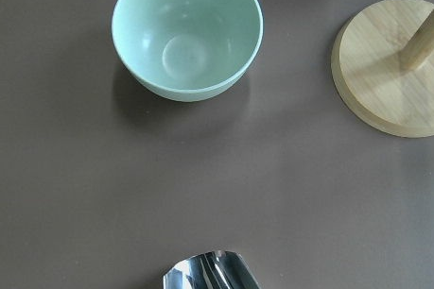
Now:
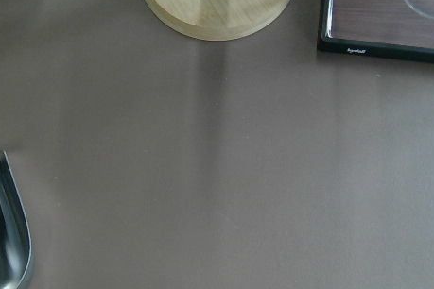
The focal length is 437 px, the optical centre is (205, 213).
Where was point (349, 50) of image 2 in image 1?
out of view
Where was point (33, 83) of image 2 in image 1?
[249, 183]
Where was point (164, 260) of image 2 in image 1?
out of view
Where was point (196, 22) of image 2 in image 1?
[400, 121]
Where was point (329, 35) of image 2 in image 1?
out of view
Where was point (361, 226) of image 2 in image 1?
out of view
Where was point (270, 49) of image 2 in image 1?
out of view
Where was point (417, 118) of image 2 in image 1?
out of view
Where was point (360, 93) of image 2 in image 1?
out of view
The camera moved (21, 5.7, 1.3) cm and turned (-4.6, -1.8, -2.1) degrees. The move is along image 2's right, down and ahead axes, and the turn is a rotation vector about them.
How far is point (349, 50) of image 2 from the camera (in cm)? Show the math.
Same point in image 1: out of view, so can't triangulate
Depth by eye ≈ 38.9 cm
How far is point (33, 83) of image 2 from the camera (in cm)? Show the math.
Same point in image 1: (249, 183)
Lens distortion: small
Corrected for the turn = (249, 183) rotated by (4.6, 1.8, 2.1) degrees = (265, 149)
Parallax in x = 265 − 33 = 232 px
Pixels from centre = 265 − 205 = 60 px
Depth = (focal length × move right − pixels from centre × move ahead) ÷ parallax = (437 × 21 − 60 × 1.3) ÷ 232 = (9177 − 78) ÷ 232 = 9099 ÷ 232 = 39.2 cm
